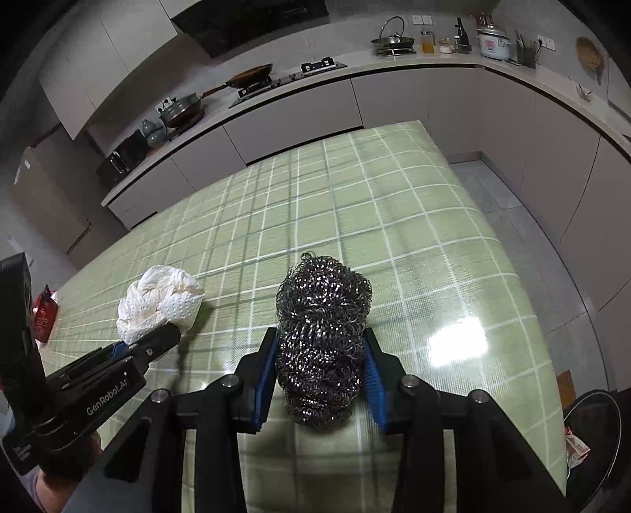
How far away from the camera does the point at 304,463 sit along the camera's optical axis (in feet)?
0.349

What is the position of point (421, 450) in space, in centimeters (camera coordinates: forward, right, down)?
(4.5, 2.7, 4.6)

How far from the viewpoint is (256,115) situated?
1115 mm

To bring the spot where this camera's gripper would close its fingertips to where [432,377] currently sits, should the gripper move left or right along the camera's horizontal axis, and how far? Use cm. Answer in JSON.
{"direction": "right", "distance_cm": 6.2}

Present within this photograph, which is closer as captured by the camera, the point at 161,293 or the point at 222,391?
the point at 222,391

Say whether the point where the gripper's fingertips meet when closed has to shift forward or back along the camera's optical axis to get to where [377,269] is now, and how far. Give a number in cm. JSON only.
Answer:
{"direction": "forward", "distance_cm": 3.4}

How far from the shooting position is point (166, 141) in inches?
53.79

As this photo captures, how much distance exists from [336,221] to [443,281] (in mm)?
100

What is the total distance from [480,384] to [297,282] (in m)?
0.113

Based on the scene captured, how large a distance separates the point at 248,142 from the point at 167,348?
55.69 inches

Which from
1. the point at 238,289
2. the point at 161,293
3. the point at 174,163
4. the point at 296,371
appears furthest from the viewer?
the point at 174,163

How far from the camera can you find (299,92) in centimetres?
103.2

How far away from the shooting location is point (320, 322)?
9.9cm

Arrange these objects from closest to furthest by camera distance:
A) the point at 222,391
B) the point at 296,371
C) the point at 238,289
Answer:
the point at 222,391 → the point at 296,371 → the point at 238,289

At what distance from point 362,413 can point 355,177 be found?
207mm

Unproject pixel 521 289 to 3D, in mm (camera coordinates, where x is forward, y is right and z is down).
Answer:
(118, 135, 11)

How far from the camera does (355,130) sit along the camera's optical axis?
1238 mm

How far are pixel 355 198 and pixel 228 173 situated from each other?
58.01 inches

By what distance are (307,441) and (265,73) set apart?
1711 mm

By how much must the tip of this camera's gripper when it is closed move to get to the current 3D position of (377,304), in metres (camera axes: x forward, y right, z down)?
(0.020, 0.037, -0.016)

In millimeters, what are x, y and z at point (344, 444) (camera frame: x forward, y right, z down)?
(108, 15, 94)

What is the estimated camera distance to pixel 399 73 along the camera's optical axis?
3.052 feet

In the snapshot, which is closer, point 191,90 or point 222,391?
point 222,391

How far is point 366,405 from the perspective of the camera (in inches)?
4.61

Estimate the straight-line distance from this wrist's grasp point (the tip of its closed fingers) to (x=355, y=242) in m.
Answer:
0.083

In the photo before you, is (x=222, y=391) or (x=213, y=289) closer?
(x=222, y=391)

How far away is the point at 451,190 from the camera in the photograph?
18.0cm
